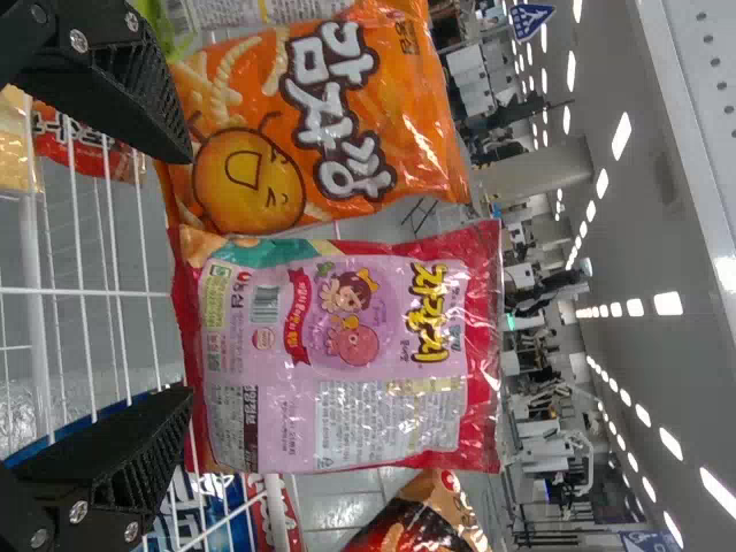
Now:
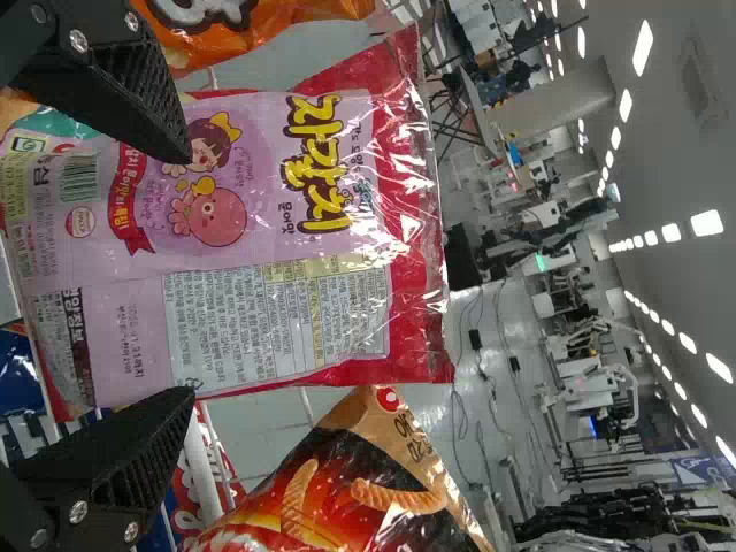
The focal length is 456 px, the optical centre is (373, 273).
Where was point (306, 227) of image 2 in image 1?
[416, 357]
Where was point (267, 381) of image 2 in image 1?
[374, 463]
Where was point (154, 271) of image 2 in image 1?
[310, 379]
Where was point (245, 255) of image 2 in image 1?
[373, 373]
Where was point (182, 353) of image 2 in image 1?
[323, 439]
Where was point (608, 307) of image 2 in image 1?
[571, 371]
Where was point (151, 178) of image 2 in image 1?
[314, 312]
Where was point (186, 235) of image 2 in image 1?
[335, 355]
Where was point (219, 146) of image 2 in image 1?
[362, 294]
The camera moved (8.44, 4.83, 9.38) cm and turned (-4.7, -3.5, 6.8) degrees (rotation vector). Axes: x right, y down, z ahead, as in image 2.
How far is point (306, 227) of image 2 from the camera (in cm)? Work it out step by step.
In image 1: (416, 357)
Lens distortion: small
Corrected for the turn = (416, 357) rotated by (4.7, 3.5, -6.8) degrees = (451, 312)
Shift in x = 451 - 306 = 145 px
Pixels from centre = 451 - 373 = 78 px
Depth = (focal length * move right - pixels from centre * move ahead) / shift = (456 * 8.44 - 78 * 9.38) / 145 = (3848.64 - 731.64) / 145 = 3117 / 145 = 21.5 cm
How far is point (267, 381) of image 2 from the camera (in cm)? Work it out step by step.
In image 1: (374, 463)
Lens distortion: small
Corrected for the turn = (374, 463) rotated by (4.7, 3.5, -6.8) degrees = (421, 418)
Shift in x = 421 - 267 = 154 px
Pixels from centre = 421 - 373 = 48 px
Depth = (focal length * move right - pixels from centre * move ahead) / shift = (456 * 8.44 - 48 * 9.38) / 154 = (3848.64 - 450.24) / 154 = 3398.4 / 154 = 22.1 cm
